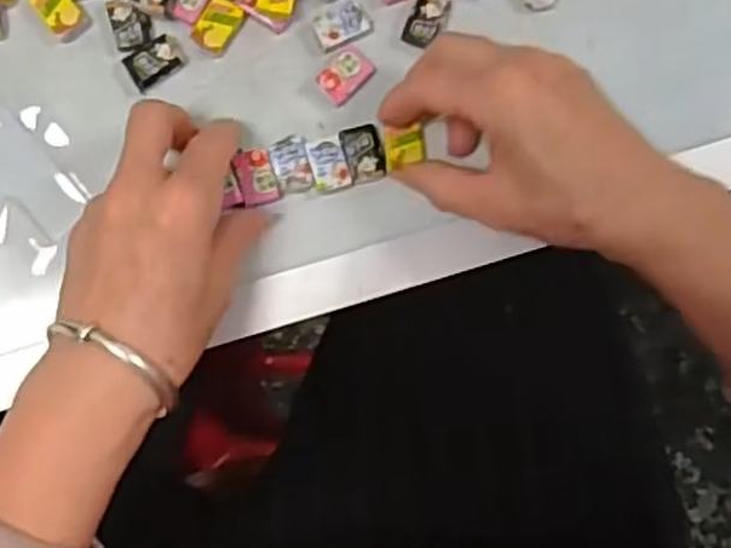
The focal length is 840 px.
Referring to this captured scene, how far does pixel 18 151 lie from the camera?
383 millimetres

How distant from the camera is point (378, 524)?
0.455 m

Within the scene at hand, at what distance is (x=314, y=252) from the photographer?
1.300ft

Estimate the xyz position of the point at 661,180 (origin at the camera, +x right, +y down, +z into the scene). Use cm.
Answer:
(11.3, -3.7, 33.5)

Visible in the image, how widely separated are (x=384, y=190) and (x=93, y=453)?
7.04 inches

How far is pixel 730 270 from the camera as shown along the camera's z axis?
0.325m

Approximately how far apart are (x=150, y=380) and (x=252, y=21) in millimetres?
186

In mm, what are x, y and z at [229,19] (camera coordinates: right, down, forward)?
(-66, -122, 391)

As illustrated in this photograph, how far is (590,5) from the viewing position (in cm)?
41.4

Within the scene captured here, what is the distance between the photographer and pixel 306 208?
0.399 meters

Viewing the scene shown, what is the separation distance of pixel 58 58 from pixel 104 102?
3.1 cm

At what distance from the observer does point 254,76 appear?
0.400m

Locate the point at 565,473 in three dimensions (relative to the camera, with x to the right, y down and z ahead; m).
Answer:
(0.103, 0.104, 0.465)

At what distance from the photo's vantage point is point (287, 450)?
19.96 inches

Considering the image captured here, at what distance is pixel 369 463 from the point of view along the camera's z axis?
0.479 m
